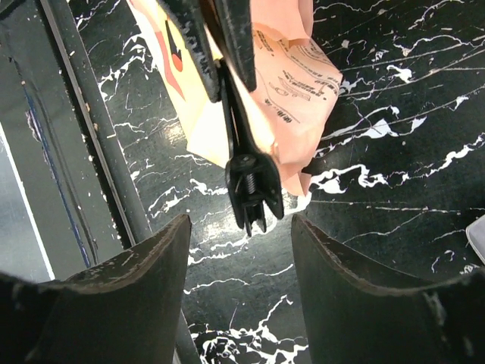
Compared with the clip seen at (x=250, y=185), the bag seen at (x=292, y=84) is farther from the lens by 3.5 centimeters.
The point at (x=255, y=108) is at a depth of 12.0 centimeters.
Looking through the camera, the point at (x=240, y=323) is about 30.6 centimeters away.
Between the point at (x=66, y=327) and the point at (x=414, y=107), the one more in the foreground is the point at (x=66, y=327).
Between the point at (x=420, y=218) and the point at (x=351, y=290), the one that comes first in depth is the point at (x=351, y=290).
